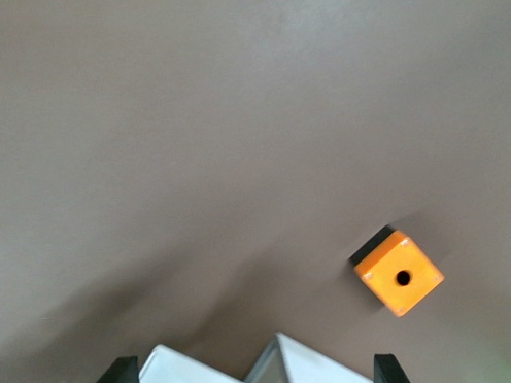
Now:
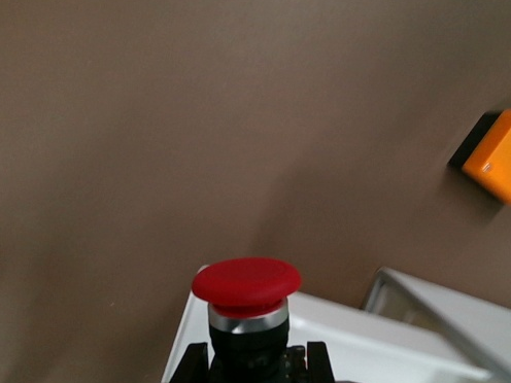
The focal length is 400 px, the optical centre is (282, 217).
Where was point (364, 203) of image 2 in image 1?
[273, 277]
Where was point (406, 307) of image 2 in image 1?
[279, 373]
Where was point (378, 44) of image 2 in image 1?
[307, 156]
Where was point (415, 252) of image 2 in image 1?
[309, 324]
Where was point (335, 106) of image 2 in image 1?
[262, 197]
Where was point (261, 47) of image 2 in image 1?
[209, 140]
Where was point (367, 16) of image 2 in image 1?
[301, 133]
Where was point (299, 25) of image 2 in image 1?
[244, 128]
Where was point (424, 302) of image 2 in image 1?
[290, 375]
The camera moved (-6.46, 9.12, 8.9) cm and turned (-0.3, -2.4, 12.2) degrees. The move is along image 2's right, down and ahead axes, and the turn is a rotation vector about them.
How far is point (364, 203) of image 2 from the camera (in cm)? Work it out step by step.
Match in image 1: (273, 277)
Lens distortion: small
Without the rotation = (273, 277) rotated by (0.3, 2.4, -12.2) degrees = (302, 274)
Disparity in y = 274 - 203 = 71 px
Pixels from centre = 274 - 217 = 57 px
Depth = (focal length · move down - pixels from centre · move ahead) / disparity = (400 · 9.12 - 57 · 8.9) / 71 = (3648 - 507.3) / 71 = 3140.7 / 71 = 44.2 cm
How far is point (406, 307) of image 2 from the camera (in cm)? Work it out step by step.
Match in image 1: (279, 373)
Lens distortion: small
Without the rotation = (279, 373) rotated by (0.3, 2.4, -12.2) degrees = (328, 366)
Disparity in x = 328 - 406 = -78 px
Pixels from centre = 328 - 282 = 46 px
Depth = (focal length · move right - pixels from centre · move ahead) / disparity = (400 · (-6.46) - 46 · 8.9) / (-78) = (-2584 - 409.4) / (-78) = -2993.4 / (-78) = 38.4 cm
